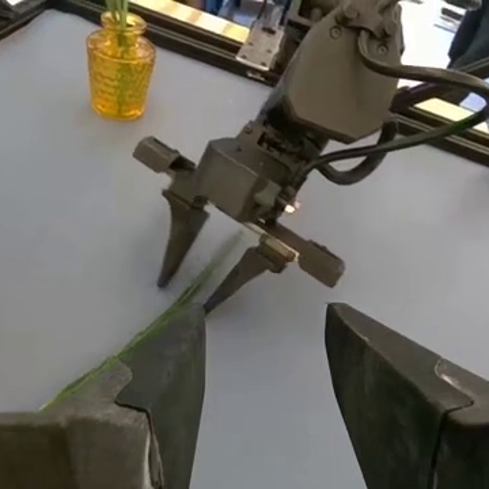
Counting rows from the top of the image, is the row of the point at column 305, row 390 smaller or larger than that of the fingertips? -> Larger
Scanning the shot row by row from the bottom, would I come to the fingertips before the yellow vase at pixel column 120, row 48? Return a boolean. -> True
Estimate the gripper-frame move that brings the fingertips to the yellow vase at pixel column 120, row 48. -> Left: 12.1 centimetres, up: 9.6 centimetres, forward: 40.1 centimetres
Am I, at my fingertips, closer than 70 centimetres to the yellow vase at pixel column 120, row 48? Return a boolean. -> True
